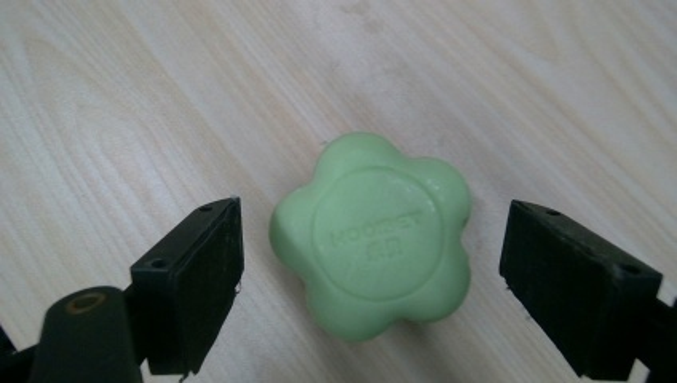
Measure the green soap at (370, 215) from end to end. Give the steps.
True size ~ 6.1 cm
Endpoints: (367, 337), (372, 135)
Size in the image = sqrt((372 - 367)**2 + (337 - 135)**2) = 202 px
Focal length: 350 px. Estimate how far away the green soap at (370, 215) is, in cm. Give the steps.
Depth = focal length * true size / size in the image = 350 * 6.1 / 202 = 10.6 cm
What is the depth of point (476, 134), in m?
0.142
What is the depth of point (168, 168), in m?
0.139
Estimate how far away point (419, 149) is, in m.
0.141
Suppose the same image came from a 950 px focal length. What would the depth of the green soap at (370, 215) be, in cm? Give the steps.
Depth = focal length * true size / size in the image = 950 * 6.1 / 202 = 28.7 cm
